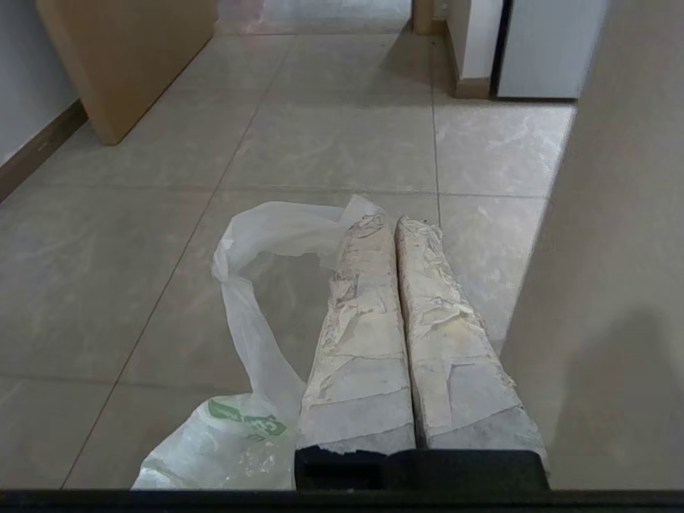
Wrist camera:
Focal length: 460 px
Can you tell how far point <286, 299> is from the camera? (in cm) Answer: 98.2cm
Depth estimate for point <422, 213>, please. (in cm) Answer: 116.5cm
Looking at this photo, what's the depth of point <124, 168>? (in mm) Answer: 1392mm
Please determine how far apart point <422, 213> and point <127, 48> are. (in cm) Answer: 112.1cm
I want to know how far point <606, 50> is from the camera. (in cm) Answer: 35.0cm
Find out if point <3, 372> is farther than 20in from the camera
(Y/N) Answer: Y
